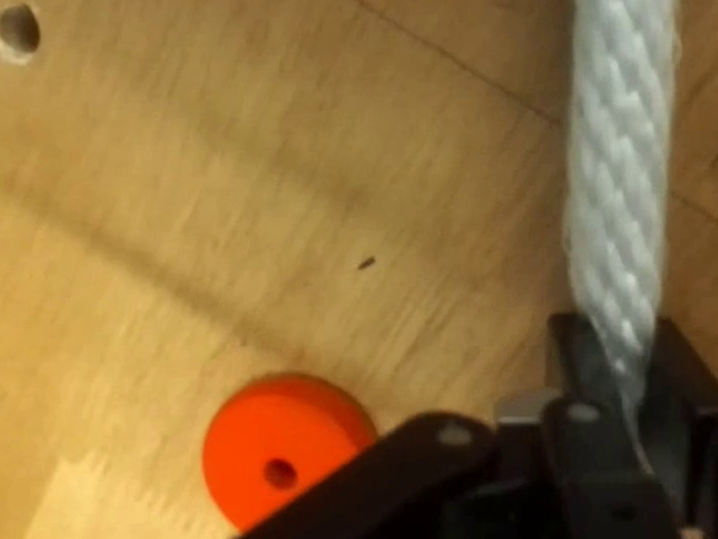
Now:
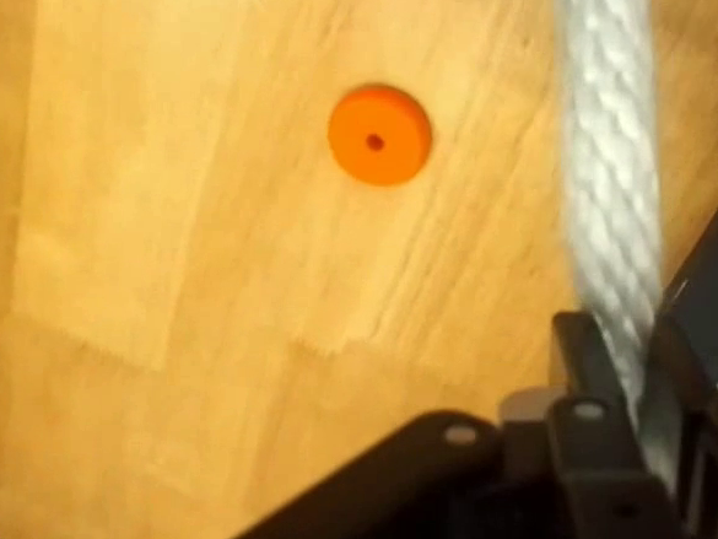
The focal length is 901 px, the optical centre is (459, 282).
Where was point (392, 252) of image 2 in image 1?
out of view
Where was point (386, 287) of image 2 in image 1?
out of view
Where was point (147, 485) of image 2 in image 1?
out of view
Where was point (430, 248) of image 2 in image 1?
out of view
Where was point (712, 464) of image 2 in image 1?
on the gripper
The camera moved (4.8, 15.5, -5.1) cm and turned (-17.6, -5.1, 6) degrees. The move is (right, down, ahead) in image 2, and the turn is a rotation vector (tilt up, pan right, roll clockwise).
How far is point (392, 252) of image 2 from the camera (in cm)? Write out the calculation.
In image 1: out of view, so can't triangulate
Estimated depth ≈ 36.4 cm
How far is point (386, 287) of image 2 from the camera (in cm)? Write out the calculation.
In image 1: out of view, so can't triangulate
Estimated depth ≈ 37.5 cm
